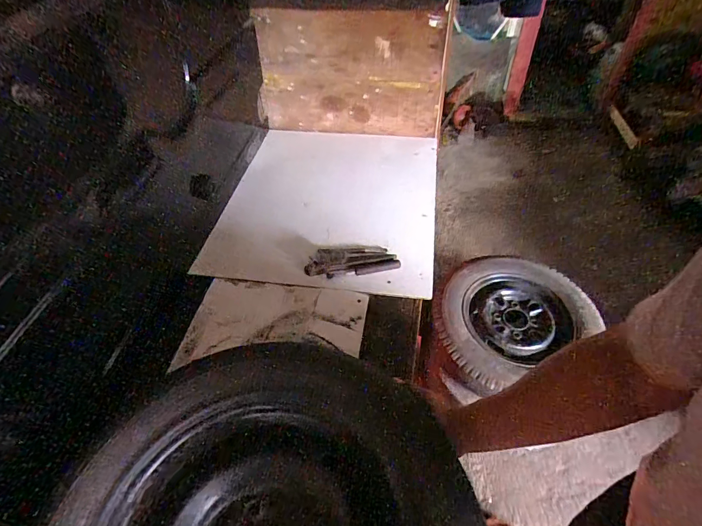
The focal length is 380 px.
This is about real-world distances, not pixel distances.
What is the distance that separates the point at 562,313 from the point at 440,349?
1.332 feet

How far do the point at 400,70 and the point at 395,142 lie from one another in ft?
0.690

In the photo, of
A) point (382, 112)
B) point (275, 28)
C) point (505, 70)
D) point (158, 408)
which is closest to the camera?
point (158, 408)

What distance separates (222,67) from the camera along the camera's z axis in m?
1.113

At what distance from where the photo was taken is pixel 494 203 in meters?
2.035

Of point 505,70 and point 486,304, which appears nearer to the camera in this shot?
point 486,304

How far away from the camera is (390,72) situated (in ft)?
3.509

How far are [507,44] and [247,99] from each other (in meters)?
1.556

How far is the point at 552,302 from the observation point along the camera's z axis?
1.198 m

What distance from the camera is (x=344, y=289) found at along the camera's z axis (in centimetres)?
83.8

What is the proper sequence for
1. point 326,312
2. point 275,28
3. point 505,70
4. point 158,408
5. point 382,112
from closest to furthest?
1. point 158,408
2. point 326,312
3. point 275,28
4. point 382,112
5. point 505,70

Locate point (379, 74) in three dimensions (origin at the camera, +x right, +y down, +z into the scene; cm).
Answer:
(8.2, -53.3, 108.5)

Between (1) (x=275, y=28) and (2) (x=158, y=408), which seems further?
(1) (x=275, y=28)

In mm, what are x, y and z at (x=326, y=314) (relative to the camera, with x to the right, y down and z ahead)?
(-51, 108, 804)

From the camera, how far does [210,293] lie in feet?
2.814

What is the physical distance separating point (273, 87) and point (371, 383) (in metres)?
0.967

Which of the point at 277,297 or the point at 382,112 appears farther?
the point at 382,112

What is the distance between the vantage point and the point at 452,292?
4.051 ft

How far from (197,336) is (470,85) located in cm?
207.6

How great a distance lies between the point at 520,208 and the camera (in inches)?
80.57

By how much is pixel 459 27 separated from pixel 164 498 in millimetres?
2321

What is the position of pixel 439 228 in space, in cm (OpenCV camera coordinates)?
(42.0, -16.4, 183.0)

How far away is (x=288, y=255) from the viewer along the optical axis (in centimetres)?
91.8
